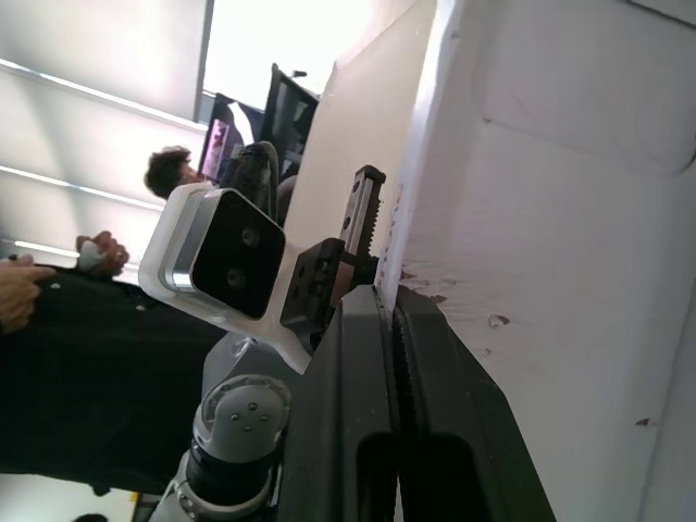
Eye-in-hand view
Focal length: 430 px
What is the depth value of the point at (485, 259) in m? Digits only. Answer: 0.140
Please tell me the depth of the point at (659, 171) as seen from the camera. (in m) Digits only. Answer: 0.153
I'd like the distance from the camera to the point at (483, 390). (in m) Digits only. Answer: 0.066
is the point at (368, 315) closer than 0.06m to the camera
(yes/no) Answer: No
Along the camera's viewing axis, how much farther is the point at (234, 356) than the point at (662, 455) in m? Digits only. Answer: 0.089
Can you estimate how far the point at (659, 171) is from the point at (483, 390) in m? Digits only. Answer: 0.137
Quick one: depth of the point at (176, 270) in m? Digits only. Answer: 0.147
